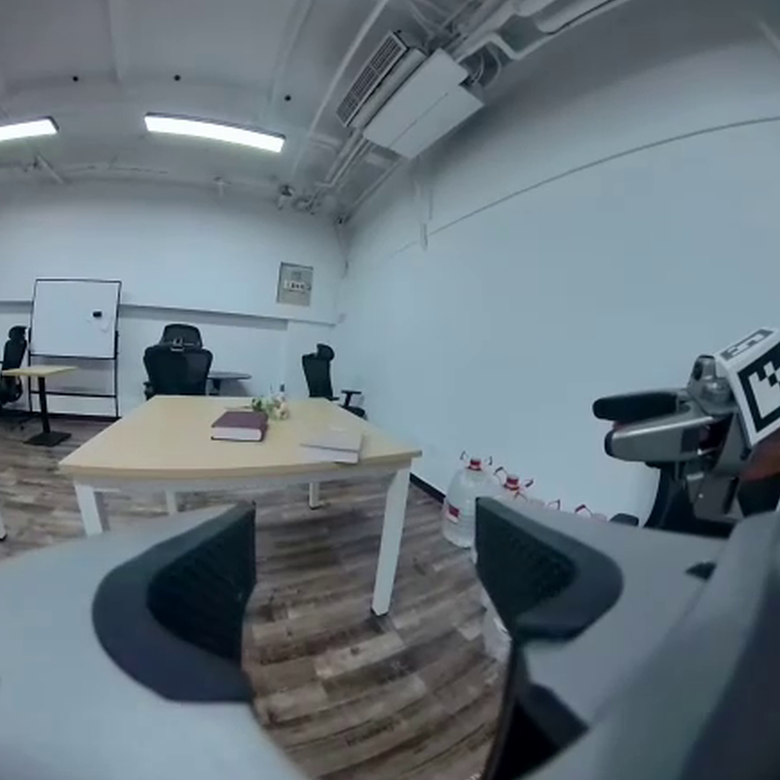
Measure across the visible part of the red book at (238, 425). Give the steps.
True span ≈ 17.5 cm
Endpoints: (211, 425), (267, 425)
Apparent span = 267 − 211 = 56 px
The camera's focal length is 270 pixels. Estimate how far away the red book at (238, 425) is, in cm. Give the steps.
Depth = focal length × true span ÷ apparent span = 270 × 17.5 ÷ 56 = 84.4 cm
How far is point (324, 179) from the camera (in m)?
2.88
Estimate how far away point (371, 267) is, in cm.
302.1
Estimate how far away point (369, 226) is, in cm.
312.8
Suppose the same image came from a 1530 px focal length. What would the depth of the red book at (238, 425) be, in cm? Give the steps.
Depth = focal length × true span ÷ apparent span = 1530 × 17.5 ÷ 56 = 478.1 cm
